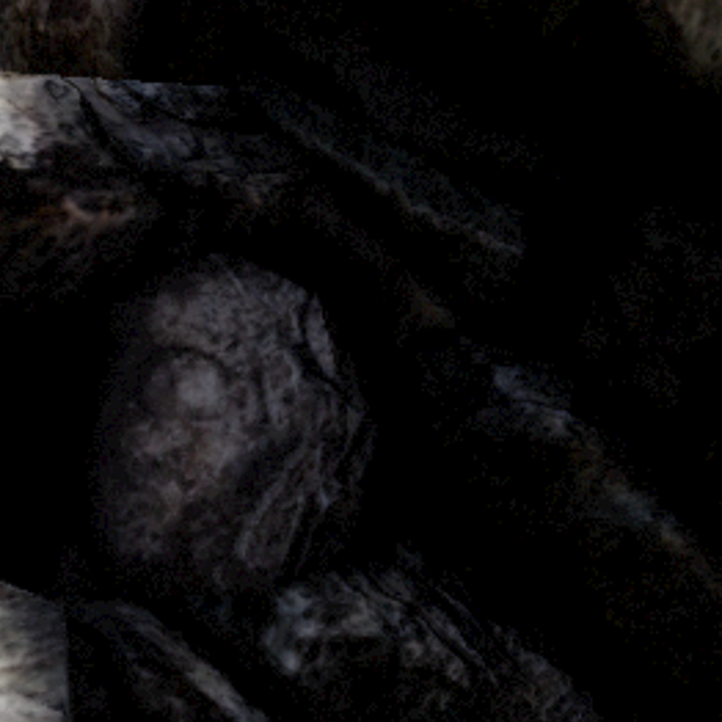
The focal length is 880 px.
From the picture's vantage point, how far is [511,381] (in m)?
0.90

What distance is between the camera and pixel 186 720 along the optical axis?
72 centimetres

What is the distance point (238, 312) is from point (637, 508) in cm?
44

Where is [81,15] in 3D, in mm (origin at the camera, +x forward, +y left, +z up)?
(1350, 348, 445)

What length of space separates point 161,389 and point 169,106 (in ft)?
1.13

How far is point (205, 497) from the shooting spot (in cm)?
84

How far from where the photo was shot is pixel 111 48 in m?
1.32

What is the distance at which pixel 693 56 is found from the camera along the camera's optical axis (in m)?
0.74

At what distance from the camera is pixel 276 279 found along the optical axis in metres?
0.98

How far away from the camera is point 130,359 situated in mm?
898

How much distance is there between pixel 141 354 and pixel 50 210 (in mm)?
144

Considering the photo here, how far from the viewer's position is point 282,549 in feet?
2.87

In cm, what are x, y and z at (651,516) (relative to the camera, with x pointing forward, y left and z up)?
(80, -28, -15)

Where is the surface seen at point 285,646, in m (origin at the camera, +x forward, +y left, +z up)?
(0.81, 0.07, -0.26)

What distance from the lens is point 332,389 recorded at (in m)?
0.92
